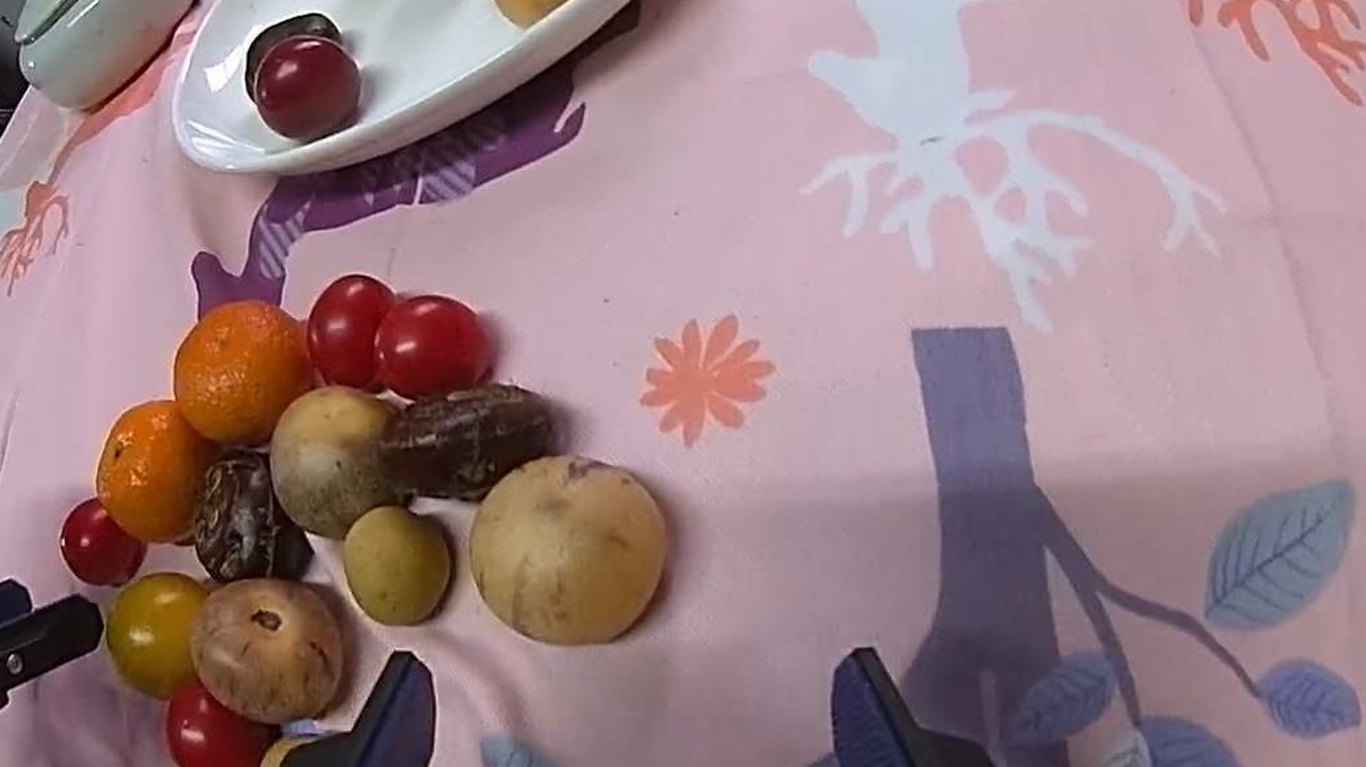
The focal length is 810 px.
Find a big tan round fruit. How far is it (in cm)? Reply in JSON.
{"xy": [564, 548], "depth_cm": 16.1}
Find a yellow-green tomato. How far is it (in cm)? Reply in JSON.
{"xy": [396, 555], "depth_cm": 18.8}
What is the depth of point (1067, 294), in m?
0.169
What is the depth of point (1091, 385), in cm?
16.2
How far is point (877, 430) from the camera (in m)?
0.177
